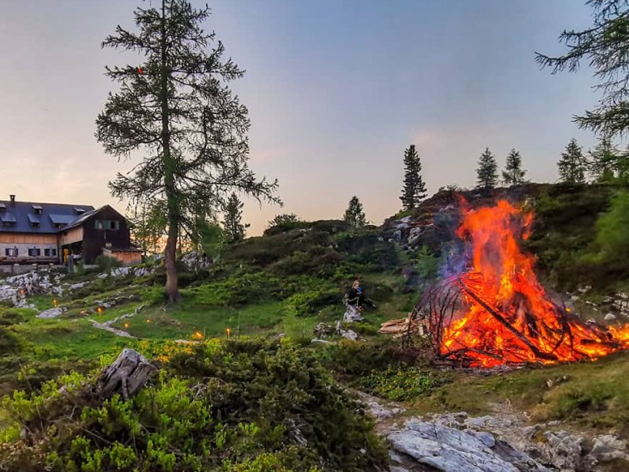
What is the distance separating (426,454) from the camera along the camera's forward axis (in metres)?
6.68

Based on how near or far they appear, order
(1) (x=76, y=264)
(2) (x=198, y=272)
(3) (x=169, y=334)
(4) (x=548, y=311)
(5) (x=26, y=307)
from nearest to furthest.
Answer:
(4) (x=548, y=311) < (3) (x=169, y=334) < (5) (x=26, y=307) < (2) (x=198, y=272) < (1) (x=76, y=264)

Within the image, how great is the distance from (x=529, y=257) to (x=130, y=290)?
2333cm

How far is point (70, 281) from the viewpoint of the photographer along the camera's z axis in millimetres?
34976

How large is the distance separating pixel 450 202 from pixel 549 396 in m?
26.4

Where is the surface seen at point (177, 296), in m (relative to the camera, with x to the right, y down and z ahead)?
(-8.47, 3.74, 24.00)

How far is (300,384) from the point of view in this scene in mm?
5789

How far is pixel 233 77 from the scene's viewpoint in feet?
87.6

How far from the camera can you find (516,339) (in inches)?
533

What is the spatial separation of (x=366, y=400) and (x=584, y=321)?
696 cm

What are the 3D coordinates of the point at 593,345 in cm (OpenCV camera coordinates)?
(720, 303, 1228)

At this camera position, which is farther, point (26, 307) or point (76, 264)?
point (76, 264)

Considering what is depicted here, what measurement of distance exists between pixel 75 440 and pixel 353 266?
2834cm

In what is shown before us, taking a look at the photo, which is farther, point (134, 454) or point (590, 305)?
point (590, 305)

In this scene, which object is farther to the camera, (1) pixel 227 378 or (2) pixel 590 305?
(2) pixel 590 305

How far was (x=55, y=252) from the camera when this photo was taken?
2117 inches

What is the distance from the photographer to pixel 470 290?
1469 centimetres

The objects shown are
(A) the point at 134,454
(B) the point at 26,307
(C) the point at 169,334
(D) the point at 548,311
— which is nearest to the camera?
(A) the point at 134,454

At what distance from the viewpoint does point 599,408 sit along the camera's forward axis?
8.91m

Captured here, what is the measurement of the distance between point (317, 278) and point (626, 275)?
16.8m

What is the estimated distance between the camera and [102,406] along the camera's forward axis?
4.08 m

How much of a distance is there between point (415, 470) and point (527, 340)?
7.90 m

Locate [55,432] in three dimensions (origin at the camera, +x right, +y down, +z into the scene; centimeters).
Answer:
(-259, 196, 357)
